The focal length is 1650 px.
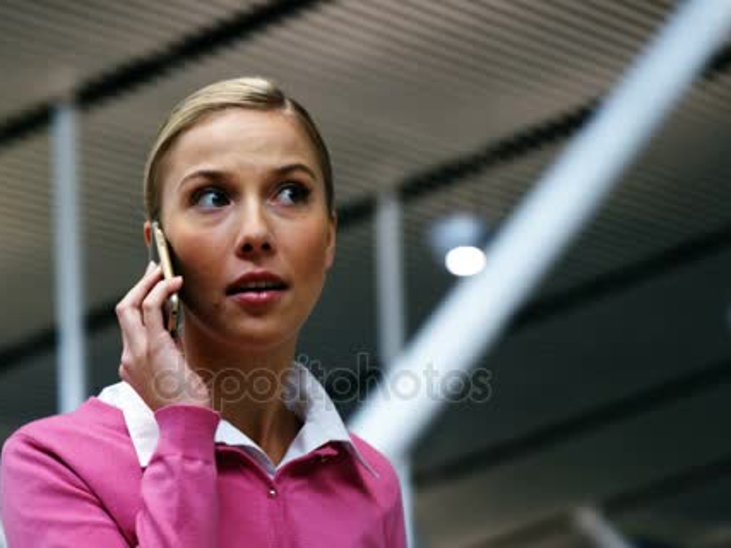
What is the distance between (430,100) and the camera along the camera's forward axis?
13487 millimetres

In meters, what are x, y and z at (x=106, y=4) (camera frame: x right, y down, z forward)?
(-1.84, -1.92, 11.71)

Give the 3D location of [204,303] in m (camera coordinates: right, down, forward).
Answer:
(-0.18, 0.03, 1.89)

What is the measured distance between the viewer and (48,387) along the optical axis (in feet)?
64.2

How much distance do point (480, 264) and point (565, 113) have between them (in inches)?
66.2

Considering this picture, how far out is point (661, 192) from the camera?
16.3m

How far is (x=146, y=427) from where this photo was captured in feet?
6.25

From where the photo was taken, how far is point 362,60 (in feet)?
41.3

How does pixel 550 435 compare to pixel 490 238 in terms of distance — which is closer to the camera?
pixel 490 238

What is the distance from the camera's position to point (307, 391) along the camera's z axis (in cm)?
209

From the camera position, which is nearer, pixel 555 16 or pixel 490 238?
pixel 555 16

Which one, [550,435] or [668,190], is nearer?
[668,190]

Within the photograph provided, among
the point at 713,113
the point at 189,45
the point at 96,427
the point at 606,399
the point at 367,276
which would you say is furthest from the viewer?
the point at 606,399

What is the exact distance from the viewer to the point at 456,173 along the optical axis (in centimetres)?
1524

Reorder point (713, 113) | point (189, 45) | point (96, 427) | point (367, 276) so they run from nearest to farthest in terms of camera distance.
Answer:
point (96, 427)
point (189, 45)
point (713, 113)
point (367, 276)

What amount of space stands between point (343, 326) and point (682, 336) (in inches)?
186

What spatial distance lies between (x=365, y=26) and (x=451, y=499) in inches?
581

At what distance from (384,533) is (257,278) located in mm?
412

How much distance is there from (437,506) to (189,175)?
24.5m

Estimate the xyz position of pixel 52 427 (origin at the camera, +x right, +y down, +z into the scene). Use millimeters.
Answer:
(-360, 176, 1891)

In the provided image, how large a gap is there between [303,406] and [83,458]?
339mm

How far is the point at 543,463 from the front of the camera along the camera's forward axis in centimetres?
2506

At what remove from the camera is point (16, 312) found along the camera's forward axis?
56.8ft
